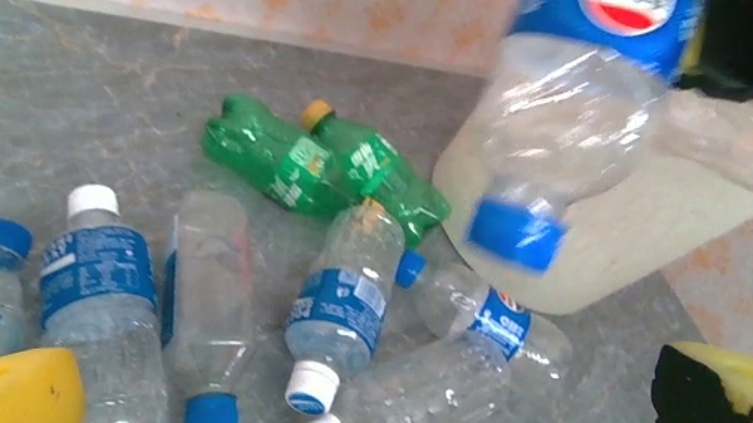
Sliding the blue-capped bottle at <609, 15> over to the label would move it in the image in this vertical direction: down.
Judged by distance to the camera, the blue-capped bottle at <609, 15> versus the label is closer.
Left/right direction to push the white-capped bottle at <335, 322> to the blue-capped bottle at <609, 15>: right.
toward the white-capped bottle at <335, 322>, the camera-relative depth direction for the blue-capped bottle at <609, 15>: farther
